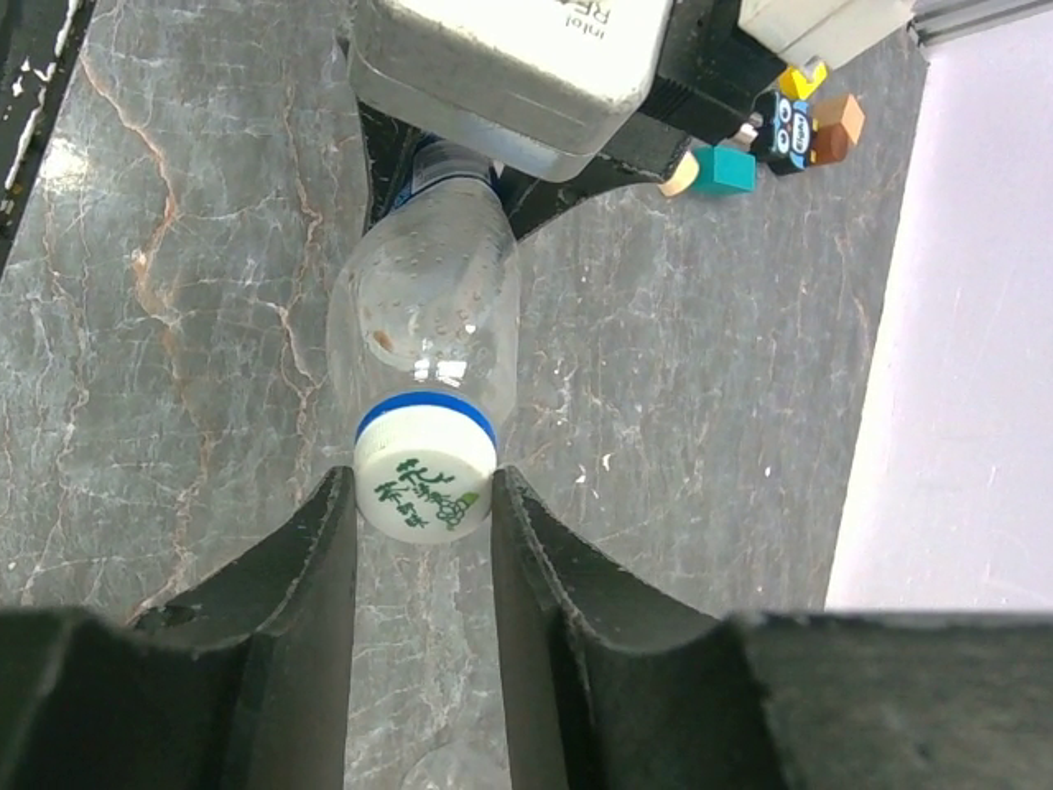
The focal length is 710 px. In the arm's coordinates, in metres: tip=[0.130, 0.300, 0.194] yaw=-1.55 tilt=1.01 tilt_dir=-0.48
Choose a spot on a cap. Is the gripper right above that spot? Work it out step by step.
Cap: at (425, 436)
Going straight down, the gripper lands at: (426, 477)
Error right in the image ≈ -0.006 m
Error up in the image ≈ 0.009 m
Image right, in the arm's axes = (cos(yaw), sin(yaw)) = (cos(-1.55), sin(-1.55)) = (0.021, -1.000)
Image up, in the arm's axes = (-sin(yaw), cos(yaw)) = (1.000, 0.021)
Move = error right × image right + error up × image up = -0.006 × (0.021, -1.000) + 0.009 × (1.000, 0.021) = (0.009, 0.006) m
Goal = tip + move = (0.130, 0.300) + (0.009, 0.006) = (0.139, 0.306) m
Length of the move = √(0.009² + 0.006²) = 0.011 m
Lined up (within 0.02 m)? 0.011 < 0.02, so yes
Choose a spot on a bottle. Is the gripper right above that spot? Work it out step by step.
Bottle: at (425, 292)
Going straight down, the gripper lands at: (426, 477)
Error right in the image ≈ 0.010 m
Error up in the image ≈ 0.040 m
Image right, in the arm's axes = (cos(yaw), sin(yaw)) = (cos(-1.55), sin(-1.55)) = (0.021, -1.000)
Image up, in the arm's axes = (-sin(yaw), cos(yaw)) = (1.000, 0.021)
Move = error right × image right + error up × image up = 0.010 × (0.021, -1.000) + 0.040 × (1.000, 0.021) = (0.040, -0.009) m
Goal = tip + move = (0.130, 0.300) + (0.040, -0.009) = (0.170, 0.291) m
Length of the move = √(0.040² + (-0.009)²) = 0.041 m
Lined up (within 0.02 m)? 0.041 ≥ 0.02, so no
